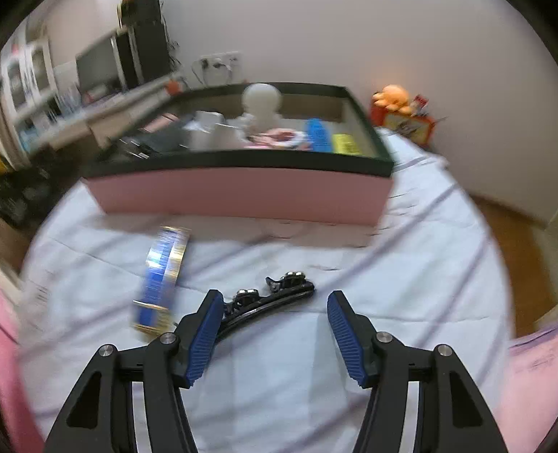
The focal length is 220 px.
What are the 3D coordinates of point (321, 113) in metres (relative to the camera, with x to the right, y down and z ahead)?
(0.067, -0.178, 0.314)

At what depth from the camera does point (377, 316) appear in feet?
0.392

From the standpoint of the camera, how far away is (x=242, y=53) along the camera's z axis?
3.105ft

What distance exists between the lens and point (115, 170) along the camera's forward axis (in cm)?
15.4

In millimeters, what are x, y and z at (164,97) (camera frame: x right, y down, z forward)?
(-607, -706, 935)

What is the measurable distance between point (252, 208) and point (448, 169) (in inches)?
65.60

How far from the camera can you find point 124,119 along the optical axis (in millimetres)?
740

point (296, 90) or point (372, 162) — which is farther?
point (296, 90)

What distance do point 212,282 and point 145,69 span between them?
1210mm

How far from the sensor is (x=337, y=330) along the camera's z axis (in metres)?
0.099

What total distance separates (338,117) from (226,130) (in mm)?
208

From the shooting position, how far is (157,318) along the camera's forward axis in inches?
4.33

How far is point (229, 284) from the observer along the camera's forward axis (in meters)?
0.139

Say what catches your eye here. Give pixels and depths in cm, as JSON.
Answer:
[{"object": "blue pack", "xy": [162, 273], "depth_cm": 13.1}, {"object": "black hair clip", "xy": [267, 299], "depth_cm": 12.3}]

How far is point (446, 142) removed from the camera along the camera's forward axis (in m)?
1.086

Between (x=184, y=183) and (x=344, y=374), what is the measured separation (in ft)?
0.558

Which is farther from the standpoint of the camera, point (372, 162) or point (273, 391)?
point (372, 162)

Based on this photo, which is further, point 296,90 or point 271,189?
point 296,90
